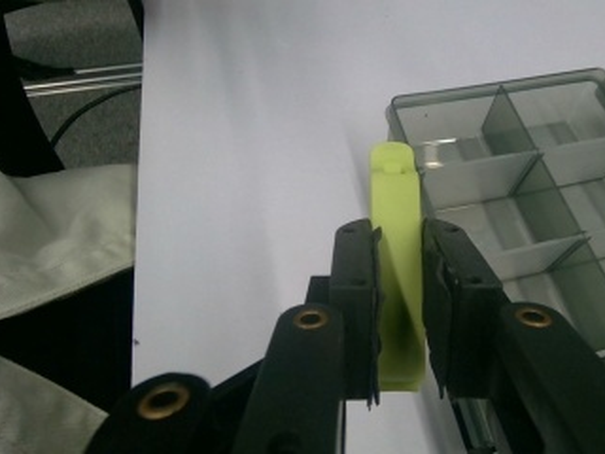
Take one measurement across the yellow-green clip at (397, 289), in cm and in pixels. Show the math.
Actual span ≈ 5.8 cm
Opposite edges: (393, 142), (401, 390)
Span in pixels = √((401 − 393)² + (390 − 142)²) = 248 px
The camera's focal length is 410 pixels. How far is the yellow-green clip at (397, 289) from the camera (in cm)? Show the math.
Distance from the camera = focal length × actual span / span in pixels = 410 × 5.8 / 248 = 9.6 cm
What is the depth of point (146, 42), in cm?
29.4
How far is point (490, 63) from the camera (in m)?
0.295
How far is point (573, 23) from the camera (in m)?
0.321
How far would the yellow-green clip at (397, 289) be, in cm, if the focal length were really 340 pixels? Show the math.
Distance from the camera = focal length × actual span / span in pixels = 340 × 5.8 / 248 = 8.0 cm
